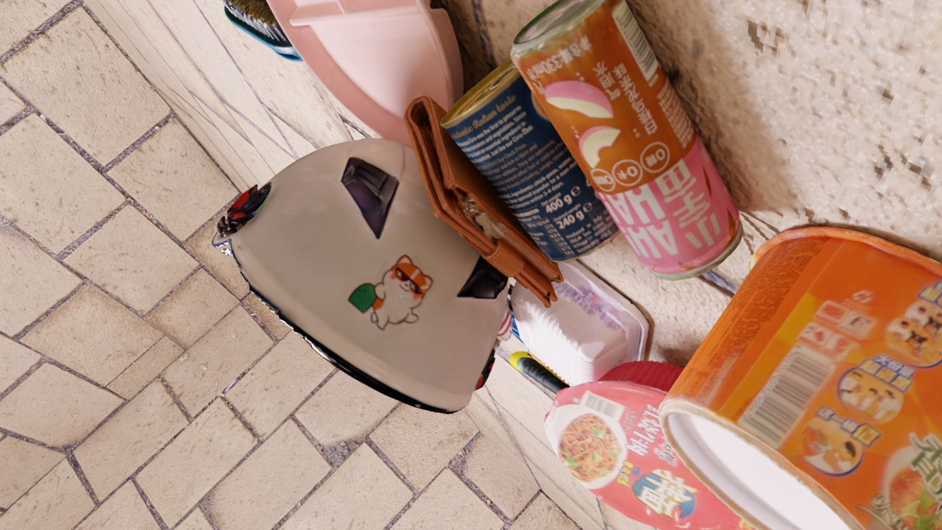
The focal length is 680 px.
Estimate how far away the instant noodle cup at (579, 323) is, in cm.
65.2
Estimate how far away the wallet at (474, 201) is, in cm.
44.6
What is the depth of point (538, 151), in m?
0.36
